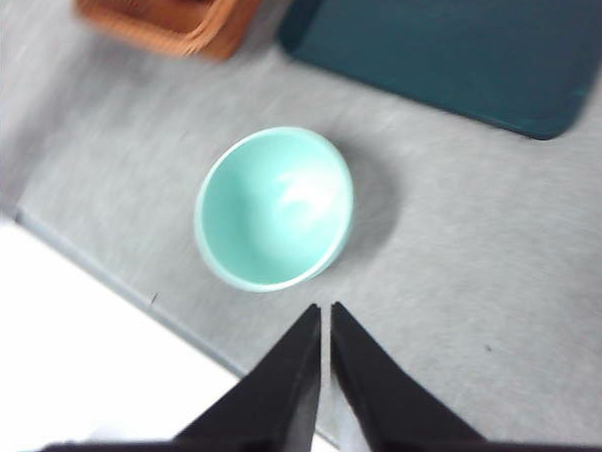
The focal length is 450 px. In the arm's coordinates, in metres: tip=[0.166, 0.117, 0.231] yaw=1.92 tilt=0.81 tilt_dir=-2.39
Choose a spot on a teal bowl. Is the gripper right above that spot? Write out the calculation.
Teal bowl: pixel (273, 208)
Where the gripper would land: (437, 357)
Offset right in the image: about -0.125 m
Offset up in the image: about 0.119 m
Image right, in the arm's axes = (cos(yaw), sin(yaw)) = (cos(1.92), sin(1.92)) = (-0.342, 0.940)
Image up, in the arm's axes = (-sin(yaw), cos(yaw)) = (-0.940, -0.342)
Move = offset right * image right + offset up * image up = -0.125 * (-0.342, 0.940) + 0.119 * (-0.940, -0.342) = (-0.069, -0.158) m
Goal = tip + move = (0.166, 0.117) + (-0.069, -0.158) = (0.097, -0.041) m
Length of the move = sqrt((-0.069)^2 + (-0.158)^2) = 0.172 m
Lined up (within 0.02 m)? 0.172 >= 0.02, so no
